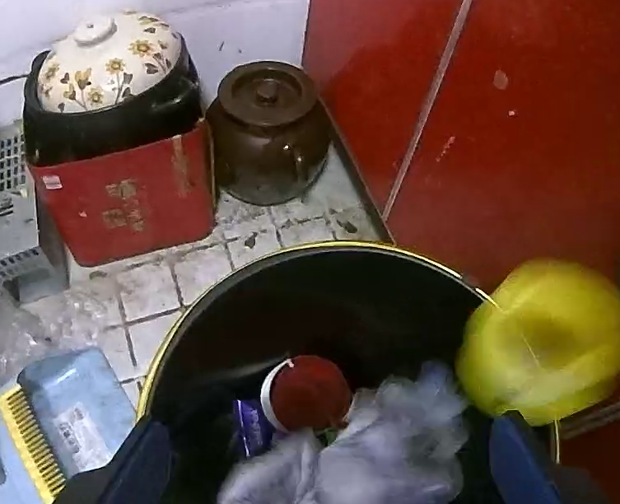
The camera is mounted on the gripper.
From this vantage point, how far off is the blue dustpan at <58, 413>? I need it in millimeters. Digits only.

663

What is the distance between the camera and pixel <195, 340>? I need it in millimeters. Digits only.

295

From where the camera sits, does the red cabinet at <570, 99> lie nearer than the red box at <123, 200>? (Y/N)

Y

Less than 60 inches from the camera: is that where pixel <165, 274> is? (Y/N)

Y

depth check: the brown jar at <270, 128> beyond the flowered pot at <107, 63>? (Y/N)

Y

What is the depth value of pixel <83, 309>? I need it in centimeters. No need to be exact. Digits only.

79

